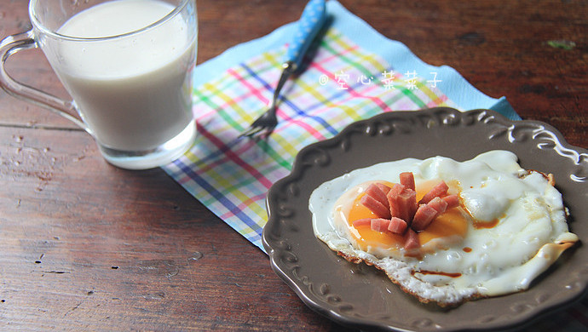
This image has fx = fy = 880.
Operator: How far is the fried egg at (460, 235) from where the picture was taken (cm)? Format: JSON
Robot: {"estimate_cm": 43.2}
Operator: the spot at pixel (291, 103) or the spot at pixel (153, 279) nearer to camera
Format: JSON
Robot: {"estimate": "spot at pixel (153, 279)"}
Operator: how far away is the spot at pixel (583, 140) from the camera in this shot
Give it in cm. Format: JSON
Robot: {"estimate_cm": 51.5}
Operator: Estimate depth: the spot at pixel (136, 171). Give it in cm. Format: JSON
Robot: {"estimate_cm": 53.3}
